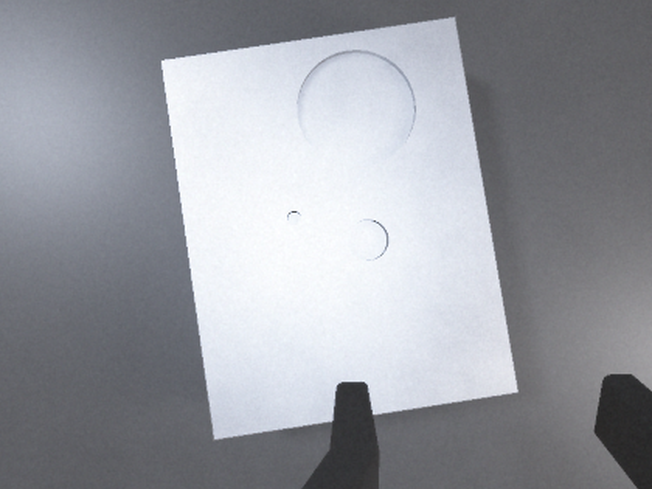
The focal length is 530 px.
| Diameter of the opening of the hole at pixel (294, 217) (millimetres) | 5 |
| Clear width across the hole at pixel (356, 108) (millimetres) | 44 |
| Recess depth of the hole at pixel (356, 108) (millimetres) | 3 |
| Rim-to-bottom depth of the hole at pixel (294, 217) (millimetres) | 7 |
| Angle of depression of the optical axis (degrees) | 88 |
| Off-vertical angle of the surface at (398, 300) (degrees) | 90 |
